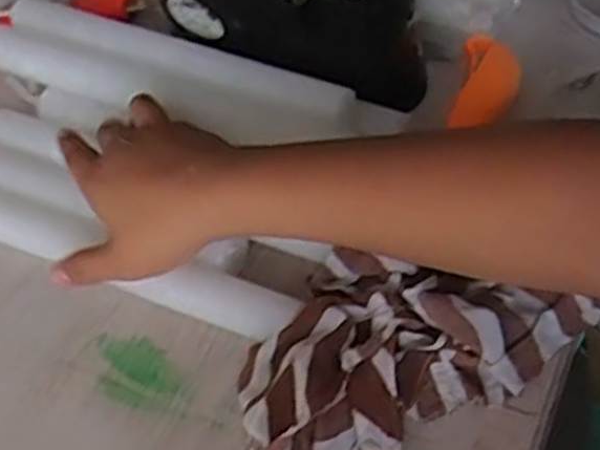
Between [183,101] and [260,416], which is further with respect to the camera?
[183,101]

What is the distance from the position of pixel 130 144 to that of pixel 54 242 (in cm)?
10.0

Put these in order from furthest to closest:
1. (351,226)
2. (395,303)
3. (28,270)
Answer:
(28,270) → (395,303) → (351,226)

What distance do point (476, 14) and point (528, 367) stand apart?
0.794ft

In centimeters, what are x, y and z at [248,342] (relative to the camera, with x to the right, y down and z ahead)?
(-2.9, 6.6, 45.1)

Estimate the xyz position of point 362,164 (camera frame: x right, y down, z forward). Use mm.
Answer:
(30, -28, 380)

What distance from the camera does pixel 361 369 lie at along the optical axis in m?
0.404

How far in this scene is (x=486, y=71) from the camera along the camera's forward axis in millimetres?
536

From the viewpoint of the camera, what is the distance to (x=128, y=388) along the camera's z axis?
0.457 m

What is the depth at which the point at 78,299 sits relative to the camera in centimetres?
49.4

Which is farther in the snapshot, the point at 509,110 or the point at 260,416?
the point at 509,110

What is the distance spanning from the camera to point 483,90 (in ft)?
1.756

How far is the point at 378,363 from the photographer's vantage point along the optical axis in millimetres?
407

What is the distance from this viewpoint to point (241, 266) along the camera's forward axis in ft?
1.542

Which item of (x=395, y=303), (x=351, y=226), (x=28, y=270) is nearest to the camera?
(x=351, y=226)

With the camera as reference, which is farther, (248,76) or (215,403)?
(248,76)

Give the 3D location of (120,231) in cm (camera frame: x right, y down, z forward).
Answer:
(-9.1, 0.5, 43.2)

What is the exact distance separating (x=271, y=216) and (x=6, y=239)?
208 millimetres

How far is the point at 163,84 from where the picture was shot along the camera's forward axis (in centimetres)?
53.1

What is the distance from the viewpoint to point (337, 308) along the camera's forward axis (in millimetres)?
428

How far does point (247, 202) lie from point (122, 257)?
8.2cm

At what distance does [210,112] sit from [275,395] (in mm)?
194

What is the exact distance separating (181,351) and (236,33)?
0.705 ft
